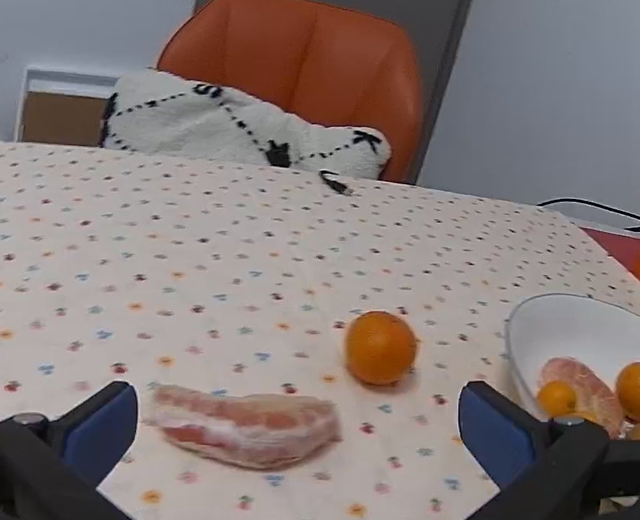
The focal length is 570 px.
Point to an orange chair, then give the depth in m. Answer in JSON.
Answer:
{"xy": [299, 77], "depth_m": 0.988}

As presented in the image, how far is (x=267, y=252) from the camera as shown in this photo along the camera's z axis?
16.27 inches

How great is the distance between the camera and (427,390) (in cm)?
31.6

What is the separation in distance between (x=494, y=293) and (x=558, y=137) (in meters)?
1.067

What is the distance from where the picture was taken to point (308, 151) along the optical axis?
2.939ft

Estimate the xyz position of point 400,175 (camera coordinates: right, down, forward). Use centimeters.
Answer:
(13.4, -14.1, 92.9)

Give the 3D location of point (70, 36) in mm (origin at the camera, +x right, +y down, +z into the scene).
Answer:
(-740, -667, 1467)

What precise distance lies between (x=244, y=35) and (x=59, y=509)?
0.990 meters

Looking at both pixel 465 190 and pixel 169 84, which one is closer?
pixel 169 84

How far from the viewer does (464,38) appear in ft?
5.792

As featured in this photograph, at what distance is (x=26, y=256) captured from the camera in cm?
32.8

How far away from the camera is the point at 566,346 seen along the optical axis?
1.197 ft

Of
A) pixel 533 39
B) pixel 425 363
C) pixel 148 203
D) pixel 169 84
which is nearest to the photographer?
pixel 425 363

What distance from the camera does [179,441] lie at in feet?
0.760

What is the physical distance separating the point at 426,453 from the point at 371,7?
166.9cm

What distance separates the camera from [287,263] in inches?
15.96

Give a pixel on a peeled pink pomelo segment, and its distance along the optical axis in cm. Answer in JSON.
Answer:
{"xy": [244, 427], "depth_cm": 23.3}

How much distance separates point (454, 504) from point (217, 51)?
880 mm

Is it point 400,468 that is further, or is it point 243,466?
point 400,468
